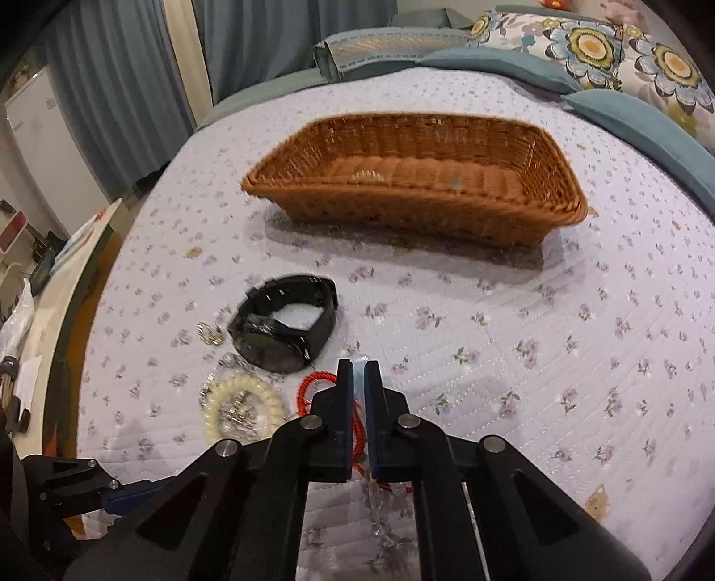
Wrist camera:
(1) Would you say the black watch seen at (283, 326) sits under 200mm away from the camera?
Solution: Yep.
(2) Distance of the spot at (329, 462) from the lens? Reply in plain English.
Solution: The distance from the camera to the spot at (329, 462) is 64mm.
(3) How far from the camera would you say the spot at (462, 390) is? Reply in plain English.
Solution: The range from the camera to the spot at (462, 390) is 139mm.
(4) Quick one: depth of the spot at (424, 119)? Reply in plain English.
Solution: Seen from the camera, the spot at (424, 119) lies at a depth of 265mm.
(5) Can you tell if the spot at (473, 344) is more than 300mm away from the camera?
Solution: Nope.
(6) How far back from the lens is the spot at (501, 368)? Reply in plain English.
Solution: The z-distance from the camera to the spot at (501, 368) is 141mm.
